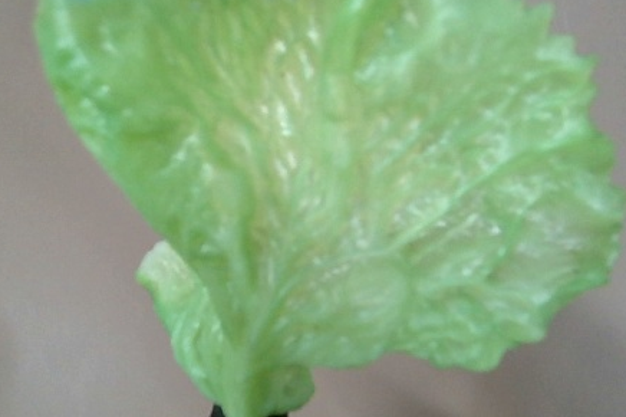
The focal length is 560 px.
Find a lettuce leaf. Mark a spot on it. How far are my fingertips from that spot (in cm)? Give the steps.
Where the fingertips would meet: at (258, 403), depth ≈ 16.4 cm
Lettuce leaf: at (359, 148), depth ≈ 11.8 cm
Ahead = object depth - fingertip depth = 11.8 - 16.4 = -4.6 cm
Right of the fingertips ≈ 2.4 cm
Down from the fingertips ≈ -7.1 cm
Total distance = sqrt(ahead^2 + right^2 + down^2) = sqrt((-4.6)^2 + 2.4^2 + (-7.1)^2) = 8.8 cm
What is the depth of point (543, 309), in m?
0.150
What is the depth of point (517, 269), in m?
0.144
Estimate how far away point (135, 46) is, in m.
0.111
